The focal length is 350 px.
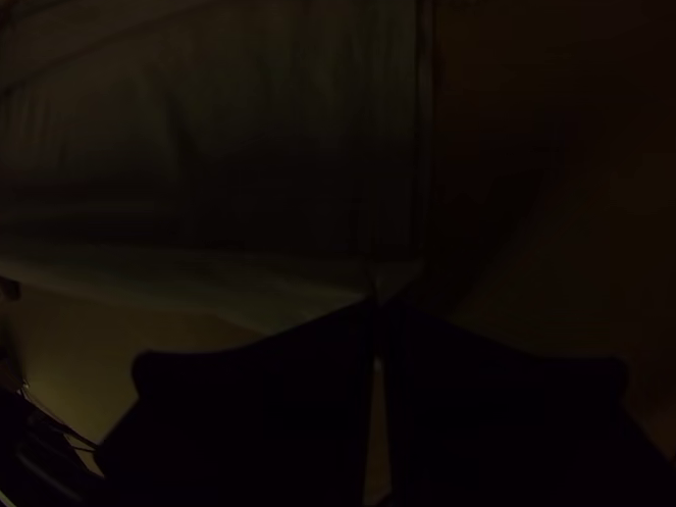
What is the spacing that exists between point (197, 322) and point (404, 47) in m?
0.173

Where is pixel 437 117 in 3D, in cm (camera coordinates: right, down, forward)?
(4.8, -6.5, 15.5)

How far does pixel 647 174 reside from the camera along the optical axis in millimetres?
140

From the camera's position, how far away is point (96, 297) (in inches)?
6.80

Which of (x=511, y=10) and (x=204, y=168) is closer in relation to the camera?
(x=511, y=10)

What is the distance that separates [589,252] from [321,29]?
0.191 metres

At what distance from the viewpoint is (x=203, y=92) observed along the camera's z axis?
0.552 ft

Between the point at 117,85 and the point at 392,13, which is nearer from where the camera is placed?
the point at 392,13

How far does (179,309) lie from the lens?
0.167 metres

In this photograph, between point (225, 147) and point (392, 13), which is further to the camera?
point (225, 147)

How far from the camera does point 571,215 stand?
158 mm

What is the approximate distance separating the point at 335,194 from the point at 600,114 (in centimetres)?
14.8

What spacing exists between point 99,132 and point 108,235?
2.85 inches

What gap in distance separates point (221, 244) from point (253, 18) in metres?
0.118

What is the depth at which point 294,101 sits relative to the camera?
163mm

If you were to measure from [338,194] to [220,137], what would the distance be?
0.075 m

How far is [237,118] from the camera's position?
17.1 centimetres

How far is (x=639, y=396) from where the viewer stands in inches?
7.45

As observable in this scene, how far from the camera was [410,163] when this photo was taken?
165 mm

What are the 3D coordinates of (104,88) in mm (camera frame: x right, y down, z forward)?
(-162, -103, 178)

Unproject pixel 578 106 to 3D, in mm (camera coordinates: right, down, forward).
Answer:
(123, -74, 138)
